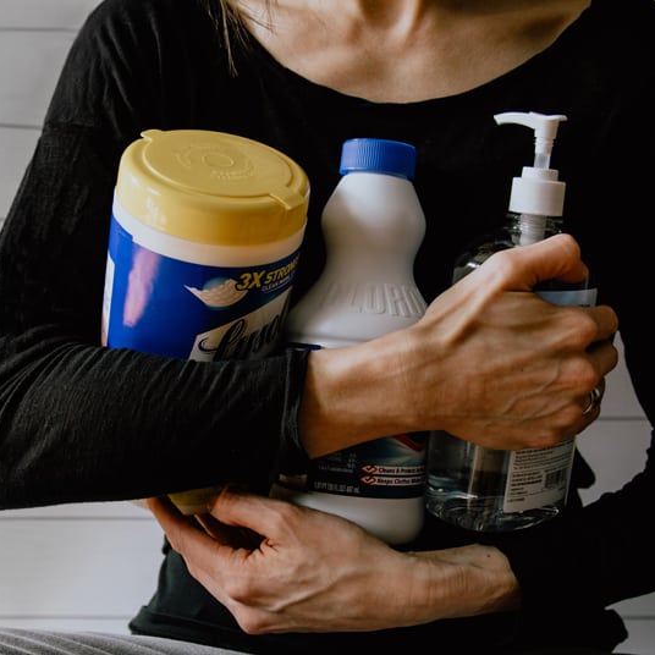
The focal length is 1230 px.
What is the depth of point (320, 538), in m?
0.72
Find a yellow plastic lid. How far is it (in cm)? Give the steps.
Pixel: (212, 188)
Edges: (119, 171), (307, 203)
Size in pixels = sqrt((307 - 119)^2 + (203 - 171)^2) = 191 px
True size: about 10.3 cm
Distance = focal length * true size / size in pixels = 1230 * 10.3 / 191 = 66.3 cm
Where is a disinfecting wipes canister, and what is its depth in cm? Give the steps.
Pixel: (202, 251)
Edges: (172, 496), (220, 133)
Size in pixels = sqrt((220 - 172)^2 + (496 - 133)^2) = 366 px
True size: about 20.0 cm
Distance = focal length * true size / size in pixels = 1230 * 20.0 / 366 = 67.2 cm
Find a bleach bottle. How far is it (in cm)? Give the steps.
Pixel: (367, 314)
Edges: (363, 527), (370, 138)
Size in pixels = sqrt((370 - 363)^2 + (527 - 138)^2) = 389 px
True size: about 22.7 cm
Distance = focal length * true size / size in pixels = 1230 * 22.7 / 389 = 71.8 cm
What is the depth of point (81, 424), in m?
0.70
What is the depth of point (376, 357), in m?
0.70
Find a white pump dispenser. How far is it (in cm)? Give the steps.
Pixel: (522, 471)
Edges: (489, 529), (544, 115)
Size in pixels = sqrt((544 - 489)^2 + (529 - 115)^2) = 418 px
True size: about 25.7 cm
Distance = focal length * true size / size in pixels = 1230 * 25.7 / 418 = 75.6 cm
